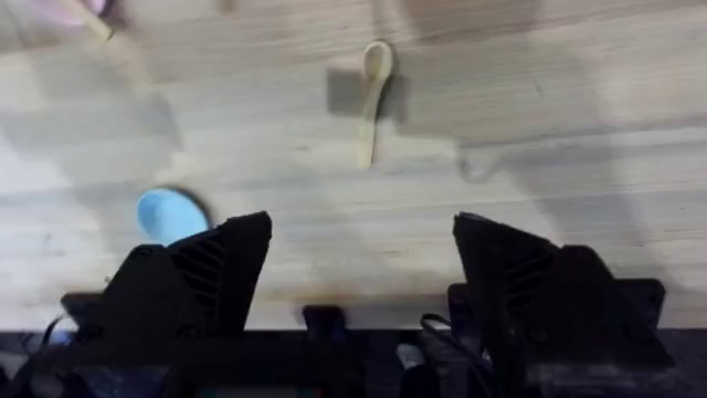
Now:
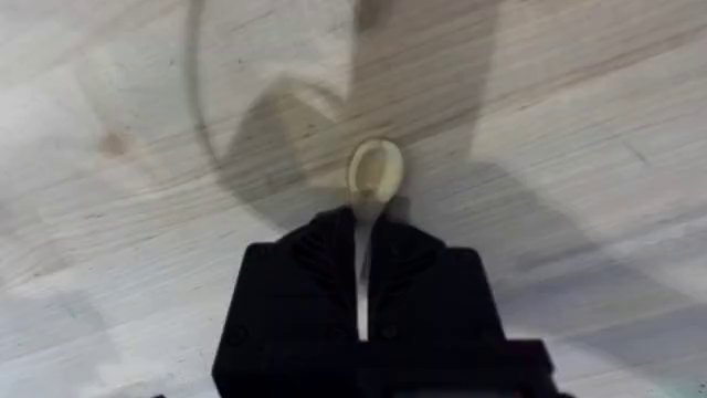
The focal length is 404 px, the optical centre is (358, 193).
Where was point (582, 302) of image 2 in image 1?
[489, 179]
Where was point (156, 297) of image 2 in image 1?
[226, 115]
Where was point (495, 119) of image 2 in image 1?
[458, 44]
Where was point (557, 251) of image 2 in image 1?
[479, 140]
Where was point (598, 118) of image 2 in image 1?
[518, 58]
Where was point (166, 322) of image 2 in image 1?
[228, 133]
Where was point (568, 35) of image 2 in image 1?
[510, 1]
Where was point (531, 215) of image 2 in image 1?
[468, 112]
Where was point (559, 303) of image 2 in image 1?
[474, 177]
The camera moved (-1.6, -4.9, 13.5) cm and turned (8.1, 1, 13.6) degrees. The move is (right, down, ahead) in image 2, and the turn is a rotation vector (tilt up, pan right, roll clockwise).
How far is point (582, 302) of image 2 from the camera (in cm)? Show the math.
In image 1: (489, 179)
Lens distortion: small
Without the rotation = (489, 179) rotated by (-8.1, -1, -13.6) degrees = (481, 206)
Shift in x = 481 - 582 = -101 px
Pixels from centre = 481 - 358 = 123 px
Depth = (focal length * move right - pixels from centre * move ahead) / shift = (404 * (-1.6) - 123 * 13.5) / (-101) = (-646.4 - 1660.5) / (-101) = -2306.9 / (-101) = 22.8 cm
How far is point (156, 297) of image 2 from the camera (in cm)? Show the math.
In image 1: (226, 115)
Lens distortion: small
Without the rotation = (226, 115) rotated by (-8.1, -1, -13.6) degrees = (212, 206)
Shift in y = 206 - 297 = -91 px
Pixels from centre = 206 - 193 = 13 px
Depth = (focal length * move down - pixels from centre * move ahead) / shift = (404 * (-4.9) - 13 * 13.5) / (-91) = (-1979.6 - 175.5) / (-91) = -2155.1 / (-91) = 23.7 cm
